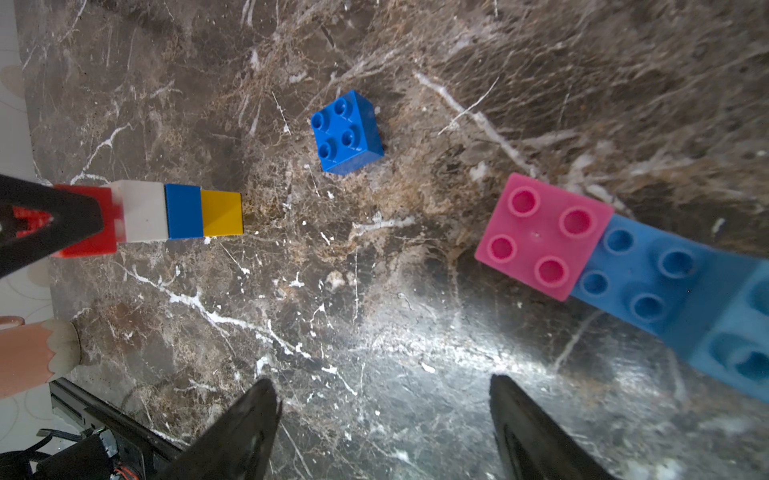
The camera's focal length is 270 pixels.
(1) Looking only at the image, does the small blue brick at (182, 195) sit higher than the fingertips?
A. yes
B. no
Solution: A. yes
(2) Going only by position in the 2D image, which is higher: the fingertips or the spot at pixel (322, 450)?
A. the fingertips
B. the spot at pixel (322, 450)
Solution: A. the fingertips
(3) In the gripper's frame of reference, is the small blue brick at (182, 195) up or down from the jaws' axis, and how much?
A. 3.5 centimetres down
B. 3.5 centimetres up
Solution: B. 3.5 centimetres up
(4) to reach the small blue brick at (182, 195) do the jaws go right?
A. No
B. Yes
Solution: A. No
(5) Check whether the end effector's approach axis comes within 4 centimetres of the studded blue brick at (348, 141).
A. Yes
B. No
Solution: B. No
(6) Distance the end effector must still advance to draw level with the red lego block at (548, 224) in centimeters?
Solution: 1.9 centimetres
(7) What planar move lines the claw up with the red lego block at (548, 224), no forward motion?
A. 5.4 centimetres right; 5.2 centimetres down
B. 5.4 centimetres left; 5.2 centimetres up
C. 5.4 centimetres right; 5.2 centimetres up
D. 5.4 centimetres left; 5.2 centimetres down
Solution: C. 5.4 centimetres right; 5.2 centimetres up
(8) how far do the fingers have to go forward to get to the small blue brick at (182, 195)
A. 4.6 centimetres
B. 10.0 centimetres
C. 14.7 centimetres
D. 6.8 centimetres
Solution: B. 10.0 centimetres
